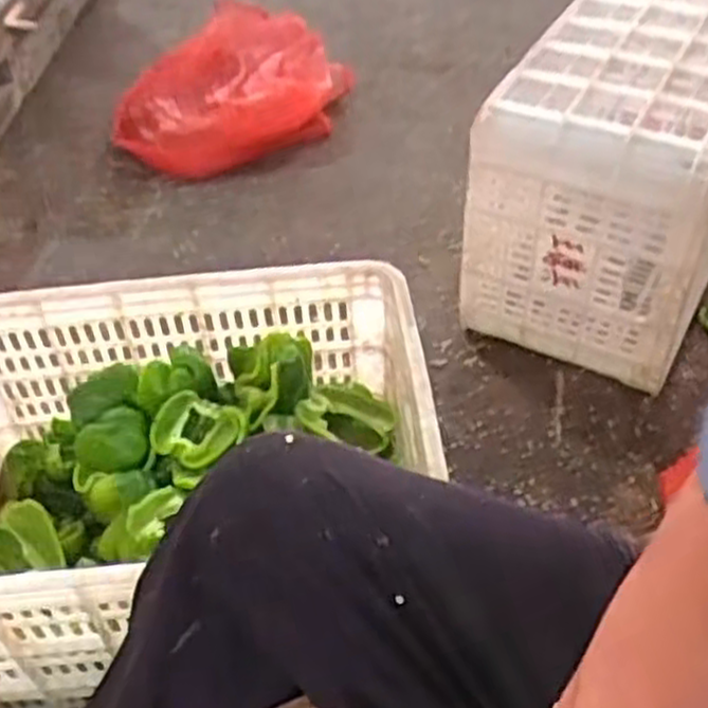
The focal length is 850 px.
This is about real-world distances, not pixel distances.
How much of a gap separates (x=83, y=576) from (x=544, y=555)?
0.346 m

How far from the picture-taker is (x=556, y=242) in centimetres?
105.6

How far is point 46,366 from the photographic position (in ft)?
3.115

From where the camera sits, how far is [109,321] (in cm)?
90.5

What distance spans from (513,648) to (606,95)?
81.7 centimetres

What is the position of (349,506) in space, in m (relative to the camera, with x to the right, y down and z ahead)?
(-0.003, 0.092, 0.506)

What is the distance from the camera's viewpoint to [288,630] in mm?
509

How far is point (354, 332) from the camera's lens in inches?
37.38

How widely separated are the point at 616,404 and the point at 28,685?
0.774 m

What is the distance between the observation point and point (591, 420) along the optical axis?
1.102 meters

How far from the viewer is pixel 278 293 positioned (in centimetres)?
90.6

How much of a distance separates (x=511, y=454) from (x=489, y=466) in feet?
0.107

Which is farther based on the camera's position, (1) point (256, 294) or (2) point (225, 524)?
(1) point (256, 294)

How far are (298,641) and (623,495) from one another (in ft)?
1.991

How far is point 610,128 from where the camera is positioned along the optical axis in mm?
1074

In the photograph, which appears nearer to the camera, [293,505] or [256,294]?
[293,505]

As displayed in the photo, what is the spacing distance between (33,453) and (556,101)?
30.58 inches

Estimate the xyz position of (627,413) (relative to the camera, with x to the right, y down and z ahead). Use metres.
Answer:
(0.353, 0.077, 1.104)

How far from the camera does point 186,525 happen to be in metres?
0.543

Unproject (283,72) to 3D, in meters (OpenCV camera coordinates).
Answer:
(-0.154, -0.605, 1.861)

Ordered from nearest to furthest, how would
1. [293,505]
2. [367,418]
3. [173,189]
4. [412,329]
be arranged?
[293,505] < [412,329] < [367,418] < [173,189]

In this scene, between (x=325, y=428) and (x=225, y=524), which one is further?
(x=325, y=428)

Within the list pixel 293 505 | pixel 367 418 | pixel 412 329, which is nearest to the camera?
pixel 293 505
